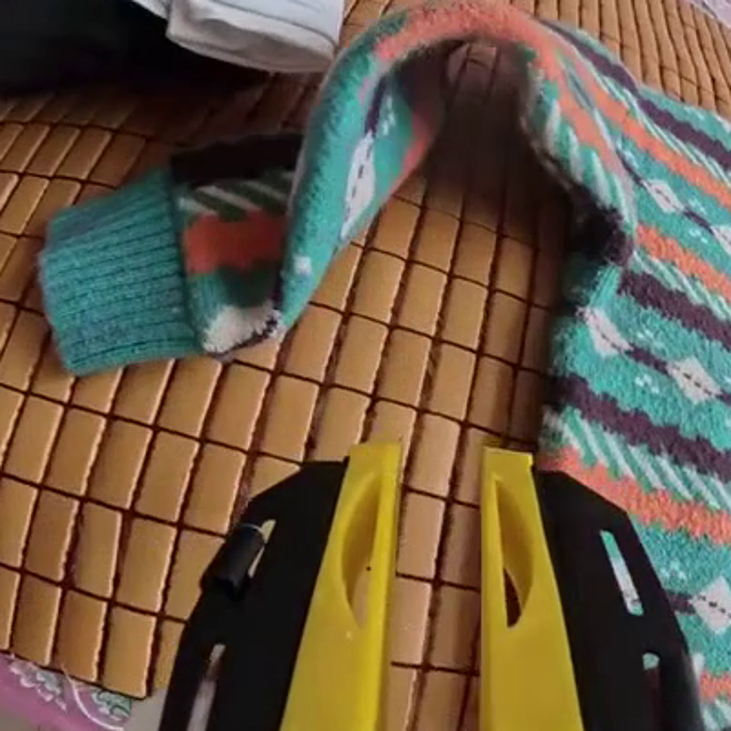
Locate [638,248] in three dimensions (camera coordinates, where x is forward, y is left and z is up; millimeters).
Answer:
(275, -158, 74)

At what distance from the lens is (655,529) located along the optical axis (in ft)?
0.714

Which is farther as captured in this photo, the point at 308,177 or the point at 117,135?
the point at 117,135

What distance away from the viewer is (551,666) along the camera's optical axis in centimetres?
6.3

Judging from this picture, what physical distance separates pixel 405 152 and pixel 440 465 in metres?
0.151

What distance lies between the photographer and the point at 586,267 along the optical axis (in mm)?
259

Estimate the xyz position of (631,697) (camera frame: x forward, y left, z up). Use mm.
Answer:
(56, -37, -46)

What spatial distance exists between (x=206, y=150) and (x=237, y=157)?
16 millimetres

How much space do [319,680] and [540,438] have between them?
0.623 ft

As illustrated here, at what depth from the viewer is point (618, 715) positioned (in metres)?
0.054

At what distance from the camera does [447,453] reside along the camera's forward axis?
23.4 centimetres

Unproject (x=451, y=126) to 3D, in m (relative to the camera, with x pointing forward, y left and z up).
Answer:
(0.302, -0.049, 0.149)

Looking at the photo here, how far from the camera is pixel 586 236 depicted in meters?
0.266

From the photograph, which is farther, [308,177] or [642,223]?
[642,223]

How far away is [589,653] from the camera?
0.064 m

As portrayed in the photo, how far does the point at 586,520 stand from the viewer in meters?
0.089

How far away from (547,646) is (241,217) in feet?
0.692

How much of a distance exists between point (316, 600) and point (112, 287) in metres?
0.187

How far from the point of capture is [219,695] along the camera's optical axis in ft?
0.208

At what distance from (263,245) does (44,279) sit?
0.328 ft
